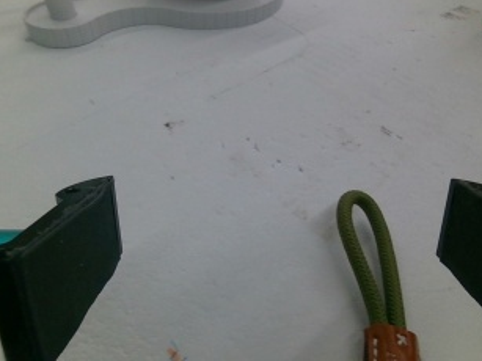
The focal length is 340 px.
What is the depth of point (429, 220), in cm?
18.9
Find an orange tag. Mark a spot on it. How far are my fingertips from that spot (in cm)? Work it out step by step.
Where the fingertips would meet: at (274, 195), depth ≈ 11.4 cm
Orange tag: at (391, 342), depth ≈ 13.3 cm
Forward = object depth − fingertip depth = 13.3 − 11.4 = 1.9 cm
Right of the fingertips ≈ 4.8 cm
Down from the fingertips ≈ 5.9 cm
Total distance = √(forward² + right² + down²) = √(1.9² + 4.8² + 5.9²) = 7.8 cm
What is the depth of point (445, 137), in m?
0.234
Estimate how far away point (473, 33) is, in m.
0.340
